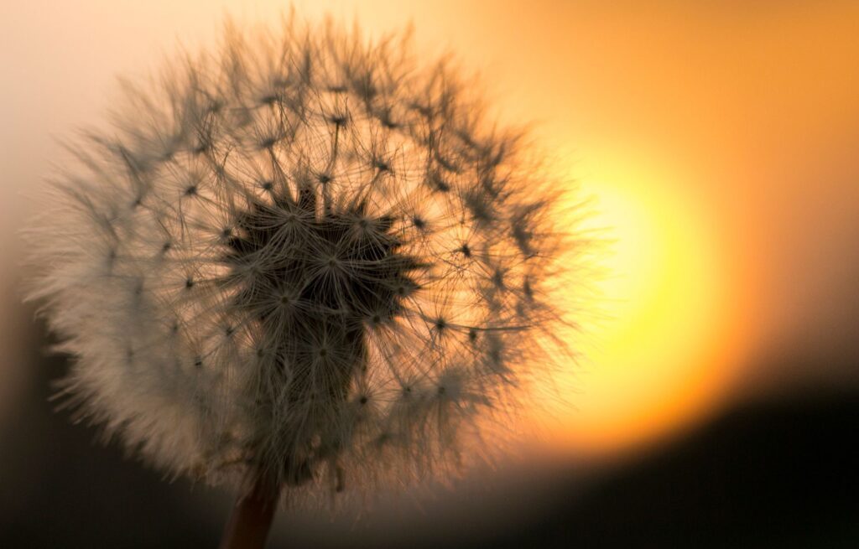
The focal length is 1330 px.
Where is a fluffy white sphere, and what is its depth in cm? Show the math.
Location: (301, 265)
Edge pixels: (44, 269), (555, 261)
Apparent size = √((555 − 44)² + (269 − 261)²) = 511 px
True size ≈ 4.1 cm
Depth = focal length × true size / apparent size = 1330 × 4.1 / 511 = 10.7 cm
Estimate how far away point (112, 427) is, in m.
0.11
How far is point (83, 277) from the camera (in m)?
0.11
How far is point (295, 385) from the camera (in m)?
0.10
